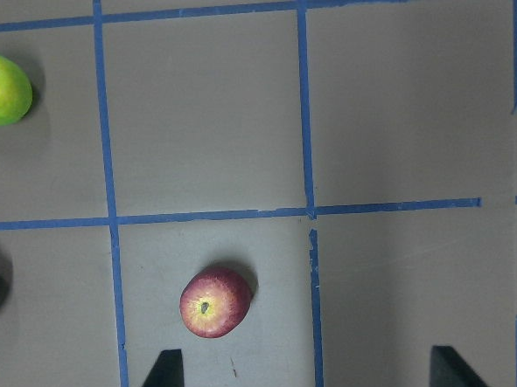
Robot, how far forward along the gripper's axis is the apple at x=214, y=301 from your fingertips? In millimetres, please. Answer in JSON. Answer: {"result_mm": 268}
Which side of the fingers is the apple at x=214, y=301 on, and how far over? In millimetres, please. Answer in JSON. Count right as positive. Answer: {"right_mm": -77}
